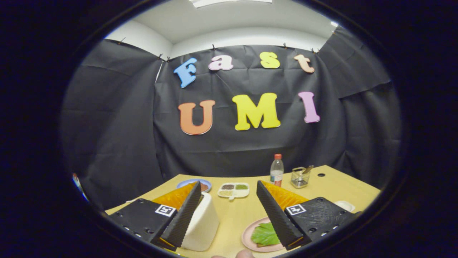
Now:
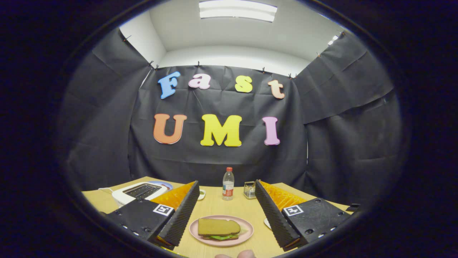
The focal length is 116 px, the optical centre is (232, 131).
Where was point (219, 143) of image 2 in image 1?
[255, 126]
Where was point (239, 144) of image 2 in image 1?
[277, 124]
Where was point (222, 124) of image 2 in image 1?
[256, 104]
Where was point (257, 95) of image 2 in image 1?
[286, 70]
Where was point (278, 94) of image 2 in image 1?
[307, 68]
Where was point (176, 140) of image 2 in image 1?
[208, 128]
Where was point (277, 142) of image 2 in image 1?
[317, 118]
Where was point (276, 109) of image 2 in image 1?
[309, 84]
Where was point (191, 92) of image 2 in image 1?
[214, 76]
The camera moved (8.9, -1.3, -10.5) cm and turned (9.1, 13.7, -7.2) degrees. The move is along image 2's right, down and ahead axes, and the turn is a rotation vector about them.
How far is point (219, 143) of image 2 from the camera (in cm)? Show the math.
In image 1: (255, 126)
Lens distortion: small
With the camera's turn undone = (255, 126) rotated by (-9.1, -13.7, 7.2) degrees = (226, 146)
Shift in x = 226 - 219 = 7 px, too small to triangulate
Depth ≈ 98.3 cm
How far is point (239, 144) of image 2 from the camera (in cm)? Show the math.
In image 1: (277, 124)
Lens distortion: small
With the camera's turn undone = (277, 124) rotated by (-9.1, -13.7, 7.2) degrees = (247, 146)
Shift in x = 247 - 239 = 8 px, too small to triangulate
Depth ≈ 101.1 cm
